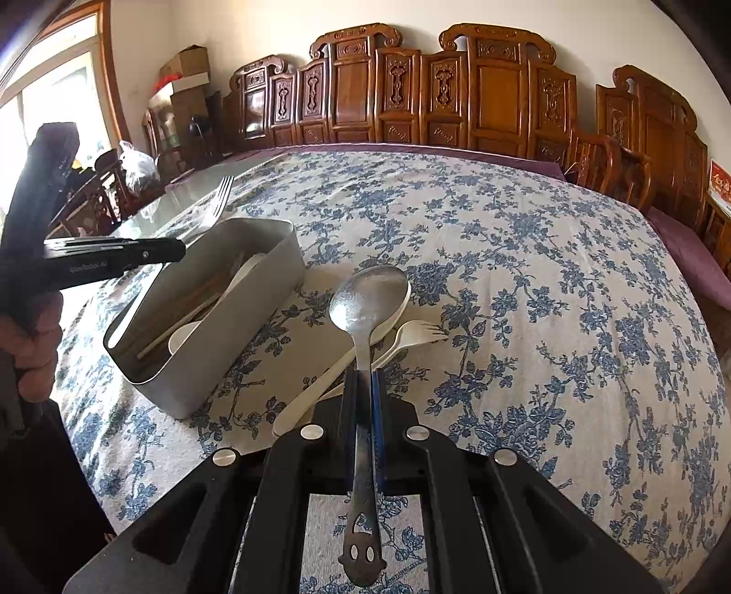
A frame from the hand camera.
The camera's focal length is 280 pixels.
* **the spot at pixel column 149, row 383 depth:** 14 centimeters
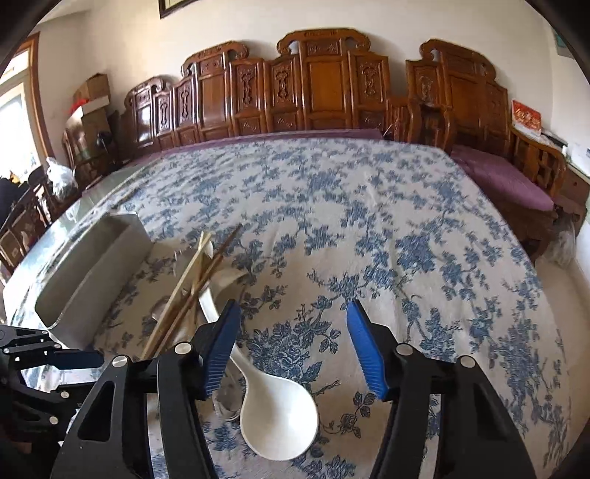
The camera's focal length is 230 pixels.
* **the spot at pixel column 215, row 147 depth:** 66 centimeters
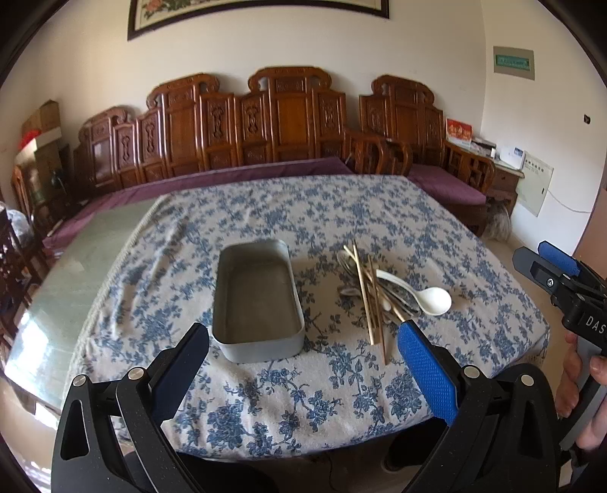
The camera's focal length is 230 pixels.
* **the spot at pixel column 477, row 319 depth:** 33 centimeters
